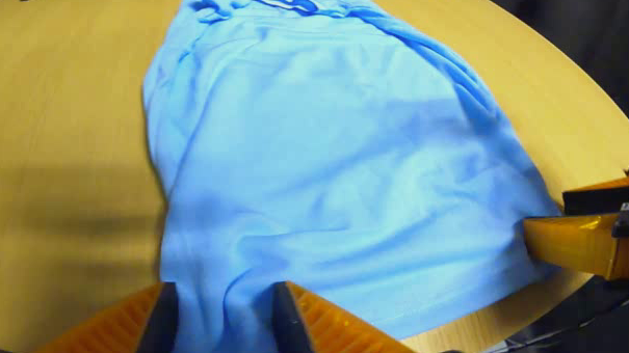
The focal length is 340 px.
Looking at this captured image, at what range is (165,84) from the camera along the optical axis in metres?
0.225

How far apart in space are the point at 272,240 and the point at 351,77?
0.180 meters

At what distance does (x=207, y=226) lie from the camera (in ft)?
0.524

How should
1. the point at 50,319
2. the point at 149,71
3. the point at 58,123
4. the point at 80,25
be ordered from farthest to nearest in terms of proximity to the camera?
the point at 80,25 → the point at 149,71 → the point at 58,123 → the point at 50,319

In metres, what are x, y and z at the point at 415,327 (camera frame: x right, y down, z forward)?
(0.058, 0.089, 0.155)

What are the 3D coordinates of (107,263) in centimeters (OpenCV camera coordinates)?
(-10.1, 5.3, 13.9)

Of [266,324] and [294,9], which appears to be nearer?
[266,324]

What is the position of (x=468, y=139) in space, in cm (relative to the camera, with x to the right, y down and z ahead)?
(12.7, -3.0, 24.9)

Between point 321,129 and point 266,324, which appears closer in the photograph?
point 266,324

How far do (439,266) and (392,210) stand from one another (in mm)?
47

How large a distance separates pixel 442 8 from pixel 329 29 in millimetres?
302

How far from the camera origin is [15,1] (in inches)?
12.47

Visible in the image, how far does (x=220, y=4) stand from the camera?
0.305m

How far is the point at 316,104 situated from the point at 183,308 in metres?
0.181

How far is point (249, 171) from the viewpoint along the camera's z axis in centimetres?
19.2

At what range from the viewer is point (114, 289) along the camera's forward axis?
0.132 metres

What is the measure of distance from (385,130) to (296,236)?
0.388 ft

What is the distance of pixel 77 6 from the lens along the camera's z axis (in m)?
0.312

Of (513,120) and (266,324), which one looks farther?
(513,120)

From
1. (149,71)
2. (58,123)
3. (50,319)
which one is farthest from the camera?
(149,71)

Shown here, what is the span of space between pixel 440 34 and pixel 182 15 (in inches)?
12.97

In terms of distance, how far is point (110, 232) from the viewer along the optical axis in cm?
15.0

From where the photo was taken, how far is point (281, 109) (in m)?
0.232
